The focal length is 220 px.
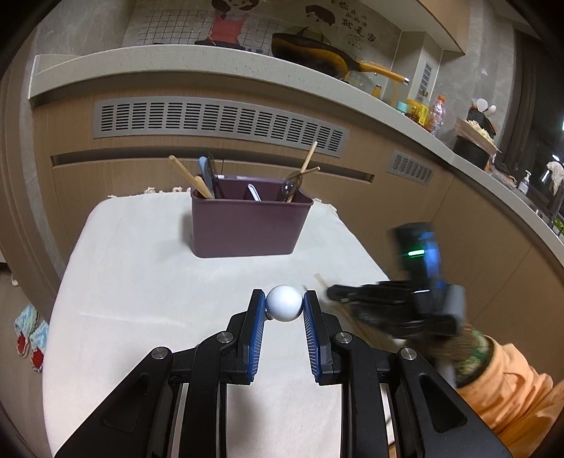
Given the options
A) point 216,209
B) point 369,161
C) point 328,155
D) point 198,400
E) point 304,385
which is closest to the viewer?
point 198,400

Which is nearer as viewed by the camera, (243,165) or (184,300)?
(184,300)

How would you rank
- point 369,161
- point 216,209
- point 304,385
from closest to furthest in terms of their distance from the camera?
1. point 304,385
2. point 216,209
3. point 369,161

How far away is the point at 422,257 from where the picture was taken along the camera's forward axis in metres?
0.160

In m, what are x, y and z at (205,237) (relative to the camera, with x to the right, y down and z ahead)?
(-0.114, -0.001, 0.305)

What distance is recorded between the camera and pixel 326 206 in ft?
1.897

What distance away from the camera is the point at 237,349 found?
0.072m

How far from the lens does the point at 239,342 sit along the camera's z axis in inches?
2.87

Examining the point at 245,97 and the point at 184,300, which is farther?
the point at 245,97

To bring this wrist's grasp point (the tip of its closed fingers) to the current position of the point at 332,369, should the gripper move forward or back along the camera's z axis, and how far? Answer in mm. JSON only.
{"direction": "back", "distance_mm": 68}

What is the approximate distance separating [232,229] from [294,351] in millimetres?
190

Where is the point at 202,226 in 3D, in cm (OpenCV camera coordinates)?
(-11.3, -1.8, 29.1)

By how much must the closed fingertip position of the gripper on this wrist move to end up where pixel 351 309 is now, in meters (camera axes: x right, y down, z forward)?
(0.075, 0.042, 0.089)

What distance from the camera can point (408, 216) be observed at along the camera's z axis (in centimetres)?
79.4

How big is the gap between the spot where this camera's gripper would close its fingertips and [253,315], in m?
0.042

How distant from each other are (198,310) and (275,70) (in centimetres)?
42.7

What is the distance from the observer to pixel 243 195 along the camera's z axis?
36.2cm

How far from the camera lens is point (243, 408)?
169mm

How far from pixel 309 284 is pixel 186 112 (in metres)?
0.394

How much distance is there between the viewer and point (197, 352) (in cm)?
6.5

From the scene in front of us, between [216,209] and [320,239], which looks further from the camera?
[320,239]

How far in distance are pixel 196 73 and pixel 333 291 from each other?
1.467 ft

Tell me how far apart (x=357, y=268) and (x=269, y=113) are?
367 millimetres

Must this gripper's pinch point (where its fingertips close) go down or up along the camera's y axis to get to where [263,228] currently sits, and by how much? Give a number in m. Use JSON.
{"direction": "up", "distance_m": 0.050}

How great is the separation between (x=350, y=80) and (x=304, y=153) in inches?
30.87

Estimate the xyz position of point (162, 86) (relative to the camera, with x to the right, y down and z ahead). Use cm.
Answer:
(-22.8, -28.8, 28.7)

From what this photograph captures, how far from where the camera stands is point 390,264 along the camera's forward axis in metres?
0.995
